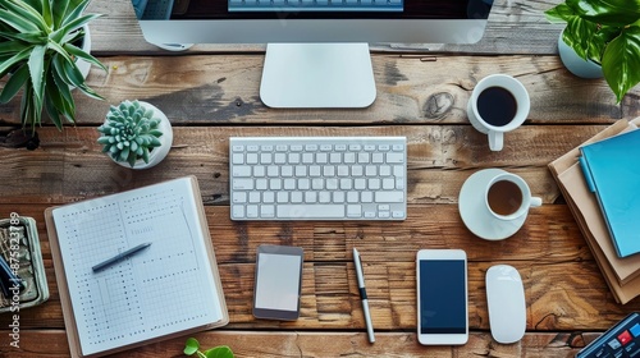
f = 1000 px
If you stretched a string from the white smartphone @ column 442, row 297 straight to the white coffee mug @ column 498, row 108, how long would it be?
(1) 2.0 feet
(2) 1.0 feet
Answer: (2) 1.0 feet
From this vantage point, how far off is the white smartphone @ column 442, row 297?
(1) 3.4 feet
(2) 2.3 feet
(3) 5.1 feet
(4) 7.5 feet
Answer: (3) 5.1 feet
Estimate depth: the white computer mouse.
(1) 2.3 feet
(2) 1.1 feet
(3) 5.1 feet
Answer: (3) 5.1 feet
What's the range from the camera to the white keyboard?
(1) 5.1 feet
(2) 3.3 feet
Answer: (1) 5.1 feet
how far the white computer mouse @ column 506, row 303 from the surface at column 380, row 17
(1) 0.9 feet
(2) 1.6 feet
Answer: (2) 1.6 feet
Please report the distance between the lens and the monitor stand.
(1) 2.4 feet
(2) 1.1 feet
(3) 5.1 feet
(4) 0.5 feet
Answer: (3) 5.1 feet
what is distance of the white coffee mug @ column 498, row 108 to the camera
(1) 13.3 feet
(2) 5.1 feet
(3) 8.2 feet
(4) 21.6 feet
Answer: (2) 5.1 feet
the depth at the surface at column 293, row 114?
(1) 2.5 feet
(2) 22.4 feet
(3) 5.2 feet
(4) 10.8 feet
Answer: (3) 5.2 feet
